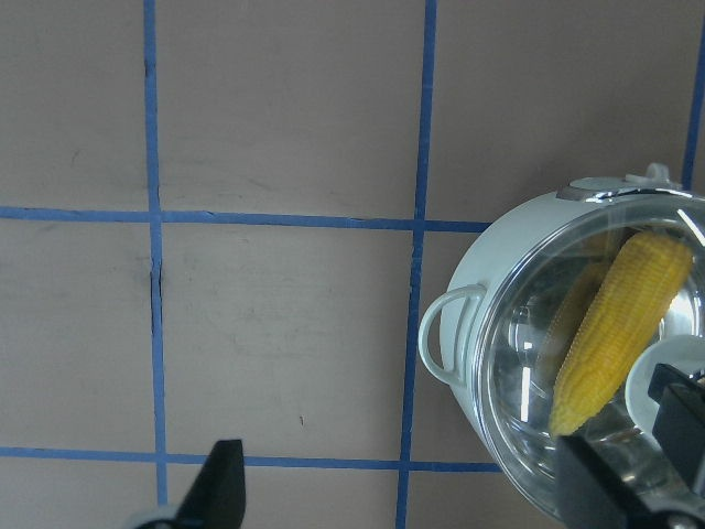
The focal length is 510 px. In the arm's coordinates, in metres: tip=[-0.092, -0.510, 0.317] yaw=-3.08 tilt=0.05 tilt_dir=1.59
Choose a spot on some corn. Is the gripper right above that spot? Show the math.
Corn: at (650, 270)
Where the gripper would land: (369, 276)
Offset right in the image ≈ 0.208 m
Offset up in the image ≈ 0.017 m
Image right, in the arm's axes = (cos(yaw), sin(yaw)) = (cos(-3.08), sin(-3.08)) = (-0.998, -0.062)
Image up, in the arm's axes = (-sin(yaw), cos(yaw)) = (0.062, -0.998)
Move = offset right × image right + offset up × image up = 0.208 × (-0.998, -0.062) + 0.017 × (0.062, -0.998) = (-0.207, -0.030) m
New position = tip + move = (-0.092, -0.510) + (-0.207, -0.030) = (-0.299, -0.540) m
Distance to move = √((-0.207)² + (-0.030)²) = 0.209 m
Lined up (within 0.02 m)? 0.209 ≥ 0.02, so no
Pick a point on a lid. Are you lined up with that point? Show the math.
Lid: at (532, 320)
Where the gripper would land: (369, 276)
Offset right in the image ≈ 0.142 m
Offset up in the image ≈ -0.036 m
Image right, in the arm's axes = (cos(yaw), sin(yaw)) = (cos(-3.08), sin(-3.08)) = (-0.998, -0.062)
Image up, in the arm's axes = (-sin(yaw), cos(yaw)) = (0.062, -0.998)
Move = offset right × image right + offset up × image up = 0.142 × (-0.998, -0.062) + (-0.036) × (0.062, -0.998) = (-0.144, 0.027) m
New position = tip + move = (-0.092, -0.510) + (-0.144, 0.027) = (-0.236, -0.483) m
Distance to move = √((-0.144)² + 0.027²) = 0.147 m
Lined up (within 0.02 m)? 0.147 ≥ 0.02, so no
